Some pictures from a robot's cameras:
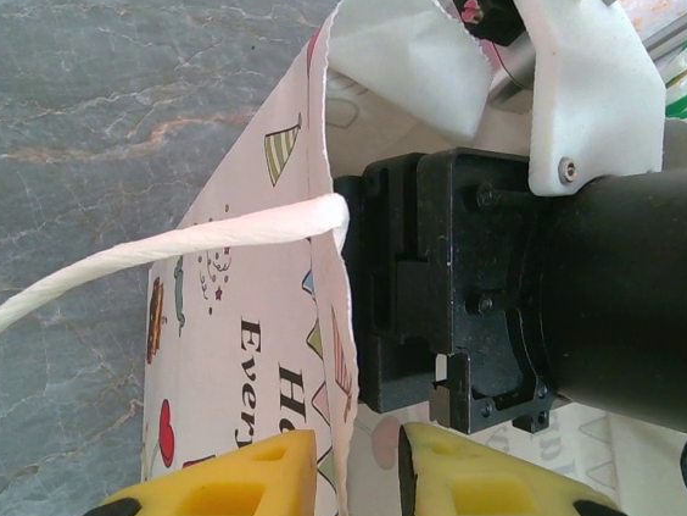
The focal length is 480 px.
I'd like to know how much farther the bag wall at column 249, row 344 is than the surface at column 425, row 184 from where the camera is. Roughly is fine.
4 centimeters behind.
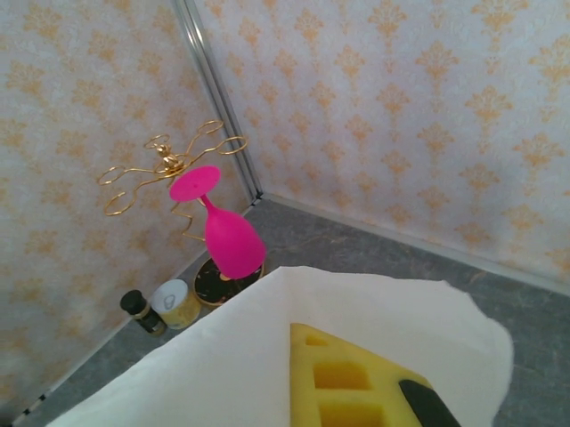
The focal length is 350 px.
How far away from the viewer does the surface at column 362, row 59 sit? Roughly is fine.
Depth: 56 centimeters.
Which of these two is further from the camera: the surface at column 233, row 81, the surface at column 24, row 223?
The surface at column 233, row 81, it's more distant.
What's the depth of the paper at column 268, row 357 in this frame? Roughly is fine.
Roughly 7 centimeters from the viewpoint.
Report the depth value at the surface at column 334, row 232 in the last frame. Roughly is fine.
Looks like 78 centimeters.
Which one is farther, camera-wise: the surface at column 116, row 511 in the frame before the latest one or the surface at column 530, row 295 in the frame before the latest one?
I think the surface at column 530, row 295 in the frame before the latest one.
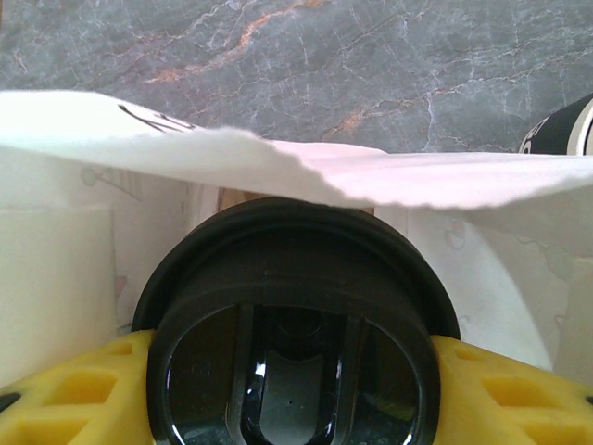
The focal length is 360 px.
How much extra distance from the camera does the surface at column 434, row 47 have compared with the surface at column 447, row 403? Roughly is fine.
20 centimeters farther.
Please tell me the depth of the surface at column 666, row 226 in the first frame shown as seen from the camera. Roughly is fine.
Roughly 9 centimeters.
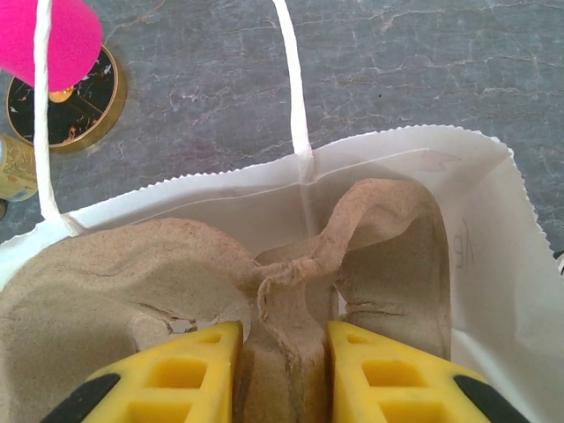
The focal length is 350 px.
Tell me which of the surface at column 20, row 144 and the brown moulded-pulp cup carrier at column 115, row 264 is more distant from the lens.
Looks like the surface at column 20, row 144.
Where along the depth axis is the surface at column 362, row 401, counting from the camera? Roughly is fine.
Close to 6 centimeters.
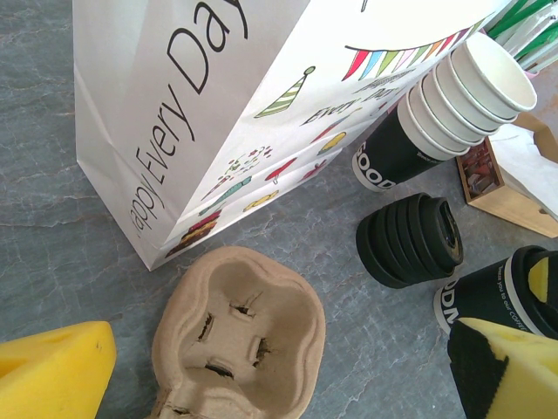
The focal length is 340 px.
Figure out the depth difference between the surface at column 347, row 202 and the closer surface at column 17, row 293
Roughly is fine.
It's 17 centimeters farther away.
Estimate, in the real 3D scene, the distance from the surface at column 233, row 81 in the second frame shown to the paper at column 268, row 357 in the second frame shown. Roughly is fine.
Straight line: 79 centimeters.
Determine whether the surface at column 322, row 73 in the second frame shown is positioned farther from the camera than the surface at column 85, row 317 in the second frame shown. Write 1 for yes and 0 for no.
0
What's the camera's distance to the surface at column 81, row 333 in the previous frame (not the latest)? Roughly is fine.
Approximately 12 centimeters.
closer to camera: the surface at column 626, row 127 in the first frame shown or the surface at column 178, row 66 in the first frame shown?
The surface at column 626, row 127 in the first frame shown is in front.
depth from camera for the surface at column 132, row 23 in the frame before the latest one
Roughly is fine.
Estimated at 46 centimeters.
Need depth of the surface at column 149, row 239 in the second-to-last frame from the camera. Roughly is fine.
10 centimeters.
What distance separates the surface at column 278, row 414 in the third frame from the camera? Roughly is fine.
Looks like 8 centimeters.
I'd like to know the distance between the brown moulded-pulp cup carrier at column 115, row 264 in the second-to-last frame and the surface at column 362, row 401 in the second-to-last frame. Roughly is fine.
Around 8 centimeters.
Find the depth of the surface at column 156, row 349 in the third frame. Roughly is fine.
About 8 centimeters.
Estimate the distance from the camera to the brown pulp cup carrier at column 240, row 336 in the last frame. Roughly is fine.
It's 26 centimeters away.
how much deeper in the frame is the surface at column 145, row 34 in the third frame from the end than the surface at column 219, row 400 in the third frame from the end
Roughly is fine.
Estimated 23 centimeters.
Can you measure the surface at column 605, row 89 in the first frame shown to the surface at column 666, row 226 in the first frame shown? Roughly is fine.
roughly 4 centimeters
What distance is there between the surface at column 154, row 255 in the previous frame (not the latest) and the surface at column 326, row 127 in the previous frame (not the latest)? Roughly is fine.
About 32 centimeters apart.
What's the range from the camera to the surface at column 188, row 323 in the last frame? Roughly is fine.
Around 21 centimeters.
